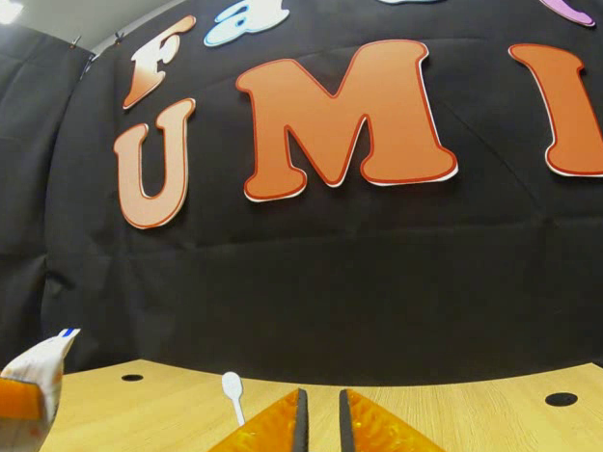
### distance from camera to point <358, 317> (cm)?
Approximately 51.5 cm

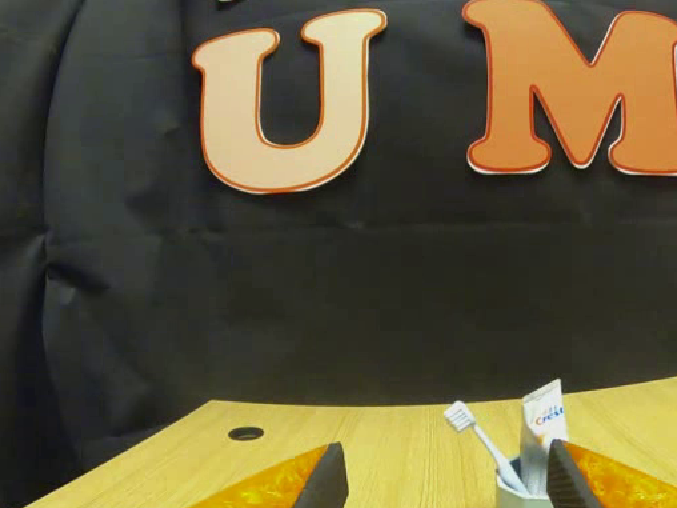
### distance from camera to point <552, 362> (cm)?
Approximately 58.3 cm

